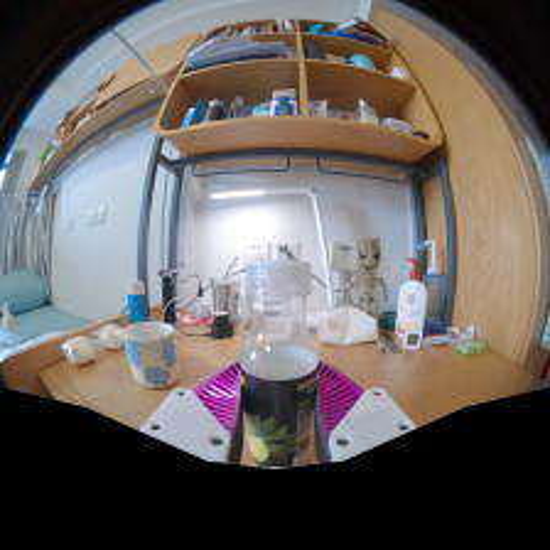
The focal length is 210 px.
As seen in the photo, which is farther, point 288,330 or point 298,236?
point 298,236

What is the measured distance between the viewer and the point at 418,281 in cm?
42.3

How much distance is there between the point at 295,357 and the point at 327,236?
1.989 feet

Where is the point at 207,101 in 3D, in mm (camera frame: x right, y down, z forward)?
(-258, -644, 571)

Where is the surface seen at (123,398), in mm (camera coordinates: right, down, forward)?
(-205, 168, 191)

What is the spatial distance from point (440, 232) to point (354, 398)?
660 millimetres

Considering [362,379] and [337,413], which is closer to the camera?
[337,413]

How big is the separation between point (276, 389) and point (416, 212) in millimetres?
738

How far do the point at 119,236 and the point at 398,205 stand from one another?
111.4 centimetres

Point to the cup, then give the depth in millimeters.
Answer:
(151, 354), 232 millimeters

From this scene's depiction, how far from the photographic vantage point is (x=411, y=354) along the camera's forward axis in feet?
1.16

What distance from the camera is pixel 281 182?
0.67 m

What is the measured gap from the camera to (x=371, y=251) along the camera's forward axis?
1.655 ft

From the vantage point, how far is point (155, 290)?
2.358ft

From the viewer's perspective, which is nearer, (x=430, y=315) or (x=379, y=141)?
(x=379, y=141)

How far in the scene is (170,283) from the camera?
1.685 feet

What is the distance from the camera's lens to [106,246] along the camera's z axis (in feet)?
2.41

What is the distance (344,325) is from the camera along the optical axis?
1.512ft

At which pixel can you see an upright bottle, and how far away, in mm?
(276, 369), 100 mm
